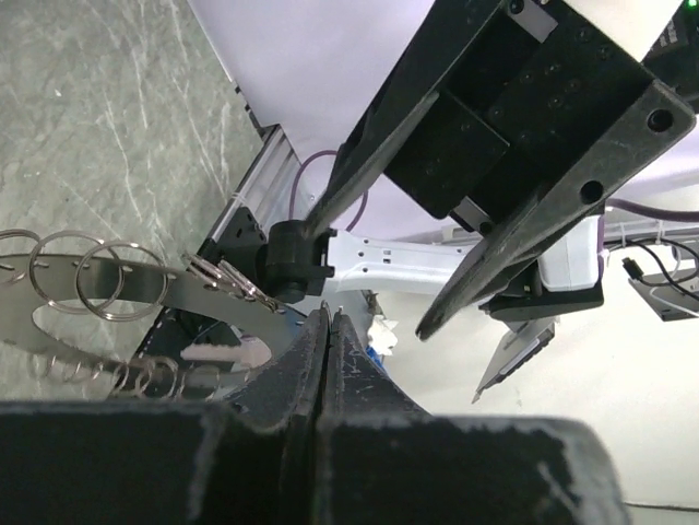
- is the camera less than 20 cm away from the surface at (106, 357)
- nope
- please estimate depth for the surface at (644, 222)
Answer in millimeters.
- The camera is 730 mm from the surface at (644, 222).
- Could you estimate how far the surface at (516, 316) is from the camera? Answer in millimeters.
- It's about 537 mm away.
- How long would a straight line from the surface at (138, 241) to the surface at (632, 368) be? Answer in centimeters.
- Straight line: 116.1 cm.
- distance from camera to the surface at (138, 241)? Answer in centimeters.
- The camera is 48.0 cm from the surface at (138, 241).
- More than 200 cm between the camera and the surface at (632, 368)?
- nope
